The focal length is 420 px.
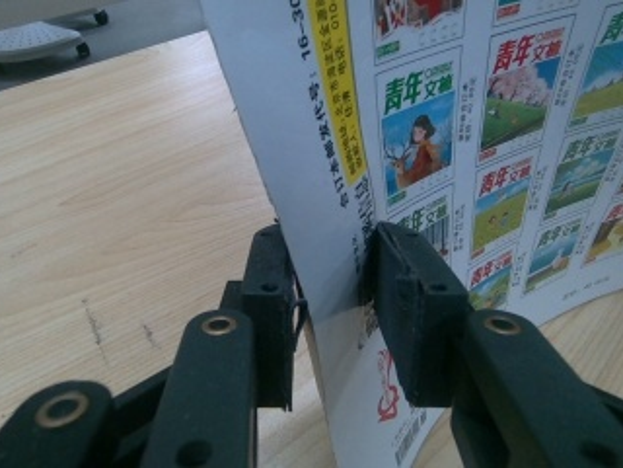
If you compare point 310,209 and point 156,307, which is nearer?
point 310,209

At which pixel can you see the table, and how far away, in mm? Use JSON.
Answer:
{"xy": [55, 195], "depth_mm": 259}

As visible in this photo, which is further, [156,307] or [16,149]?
[16,149]

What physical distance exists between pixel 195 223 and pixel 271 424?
0.123 m

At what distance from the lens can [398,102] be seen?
88 millimetres

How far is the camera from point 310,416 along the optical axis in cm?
17.0

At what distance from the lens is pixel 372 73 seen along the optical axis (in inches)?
3.20

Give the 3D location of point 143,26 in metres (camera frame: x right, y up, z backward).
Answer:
(-0.720, 0.885, -1.762)

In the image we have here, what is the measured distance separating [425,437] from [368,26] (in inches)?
6.02

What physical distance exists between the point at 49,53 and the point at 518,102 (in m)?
1.843

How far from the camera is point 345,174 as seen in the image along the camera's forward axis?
0.085m

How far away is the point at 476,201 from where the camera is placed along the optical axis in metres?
0.131

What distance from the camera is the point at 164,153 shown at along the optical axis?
0.289 meters

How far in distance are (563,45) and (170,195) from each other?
0.709 feet

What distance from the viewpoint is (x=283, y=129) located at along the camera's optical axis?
70 millimetres

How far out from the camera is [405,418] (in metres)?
0.148

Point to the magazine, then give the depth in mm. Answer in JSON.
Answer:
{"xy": [501, 147], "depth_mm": 120}

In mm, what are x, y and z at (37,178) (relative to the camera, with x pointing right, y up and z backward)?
(-181, 37, -270)

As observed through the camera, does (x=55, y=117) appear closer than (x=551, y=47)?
No
